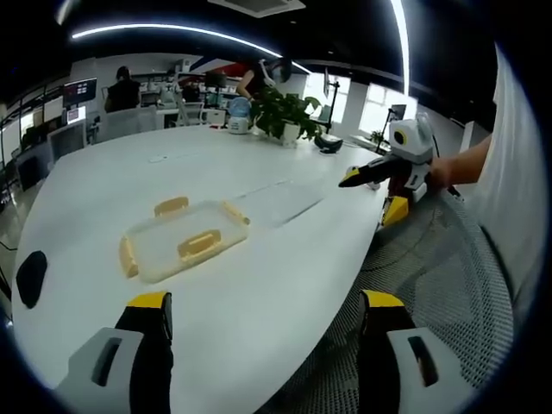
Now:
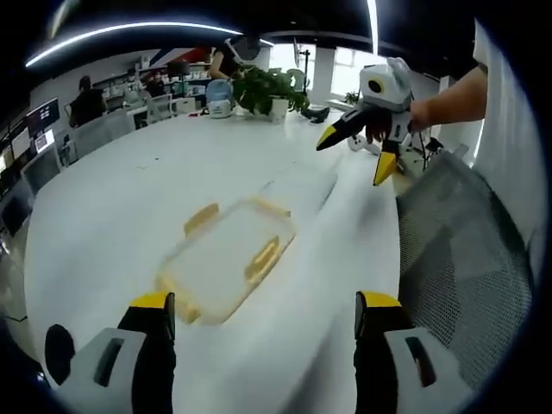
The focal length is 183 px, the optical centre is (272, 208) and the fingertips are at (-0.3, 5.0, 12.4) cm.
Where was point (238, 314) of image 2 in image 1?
[167, 282]
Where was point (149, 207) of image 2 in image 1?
[142, 192]
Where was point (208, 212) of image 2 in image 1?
[178, 203]
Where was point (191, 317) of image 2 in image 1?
[130, 272]
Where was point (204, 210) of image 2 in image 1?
[174, 200]
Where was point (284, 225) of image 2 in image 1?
[237, 228]
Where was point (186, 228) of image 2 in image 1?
[156, 209]
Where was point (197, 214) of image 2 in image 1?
[167, 201]
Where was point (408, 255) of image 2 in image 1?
[368, 282]
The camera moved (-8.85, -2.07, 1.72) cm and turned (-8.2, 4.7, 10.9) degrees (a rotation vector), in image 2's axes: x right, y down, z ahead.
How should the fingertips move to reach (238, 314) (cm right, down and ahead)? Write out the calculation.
Same point in image 1: (167, 282)
Lens distortion: too large to triangulate
Depth by eye ≈ 15.9 cm
Right of the camera ≈ -3.4 cm
Down from the camera ≈ 10.5 cm
From the fingertips = (right, down, depth) - fingertips = (-3.4, 10.5, 15.9) - (-0.3, 5.0, 12.4) = (-3.1, 5.5, 3.5) cm
Between the fingers? no
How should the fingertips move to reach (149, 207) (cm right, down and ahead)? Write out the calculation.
Same point in image 1: (142, 192)
Lens distortion: too large to triangulate
Depth by eye ≈ 27.2 cm
Right of the camera ≈ -21.9 cm
Down from the camera ≈ -0.3 cm
From the fingertips = (right, down, depth) - fingertips = (-21.9, -0.3, 27.2) - (-0.3, 5.0, 12.4) = (-21.6, -5.3, 14.8) cm
Between the fingers? no
